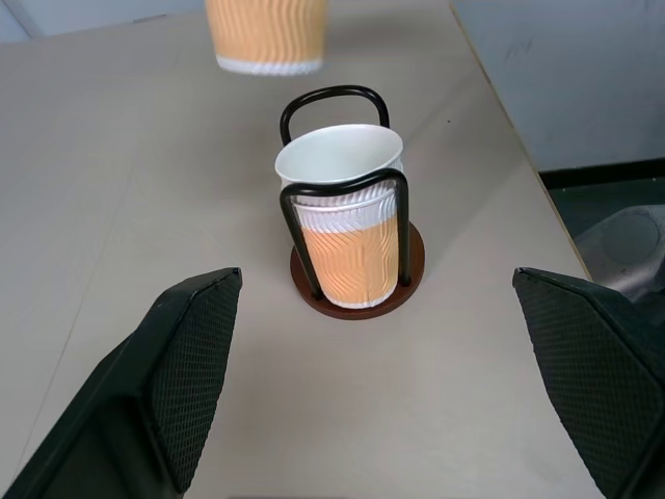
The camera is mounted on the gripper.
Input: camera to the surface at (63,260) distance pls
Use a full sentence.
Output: From where the picture was taken, the surface at (63,260) is about 37.2 centimetres away.
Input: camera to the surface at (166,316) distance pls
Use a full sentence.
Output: From where the picture was taken, the surface at (166,316) is about 7.2 centimetres away.
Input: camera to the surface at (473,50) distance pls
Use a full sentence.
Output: From where the picture was taken, the surface at (473,50) is about 47.1 centimetres away.
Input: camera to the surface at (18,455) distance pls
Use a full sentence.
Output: From where the picture was taken, the surface at (18,455) is about 27.3 centimetres away.
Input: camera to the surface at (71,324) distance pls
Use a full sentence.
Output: From where the picture was taken, the surface at (71,324) is about 32.9 centimetres away.
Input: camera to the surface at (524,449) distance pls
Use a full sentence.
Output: From where the picture was taken, the surface at (524,449) is about 23.2 centimetres away.
